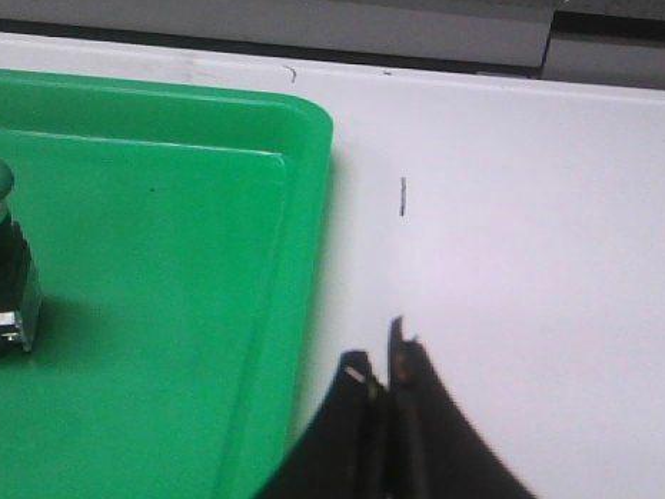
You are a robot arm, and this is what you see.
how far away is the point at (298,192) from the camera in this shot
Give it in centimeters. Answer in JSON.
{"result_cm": 34.5}
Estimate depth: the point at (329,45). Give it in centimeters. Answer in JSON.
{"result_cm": 52.4}
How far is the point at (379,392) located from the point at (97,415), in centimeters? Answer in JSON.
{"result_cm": 20.4}
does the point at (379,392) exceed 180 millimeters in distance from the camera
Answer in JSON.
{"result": false}
